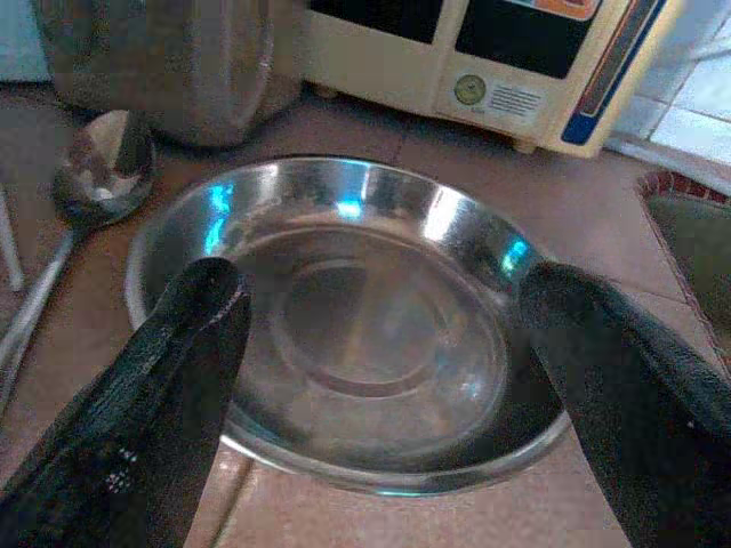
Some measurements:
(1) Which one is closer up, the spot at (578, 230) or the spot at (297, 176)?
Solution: The spot at (297, 176)
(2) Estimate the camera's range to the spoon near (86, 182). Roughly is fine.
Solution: 200mm
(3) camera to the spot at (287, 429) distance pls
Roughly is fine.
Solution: 151mm
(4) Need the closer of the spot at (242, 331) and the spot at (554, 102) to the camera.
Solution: The spot at (242, 331)
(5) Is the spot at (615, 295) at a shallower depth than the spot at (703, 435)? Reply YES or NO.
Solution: NO
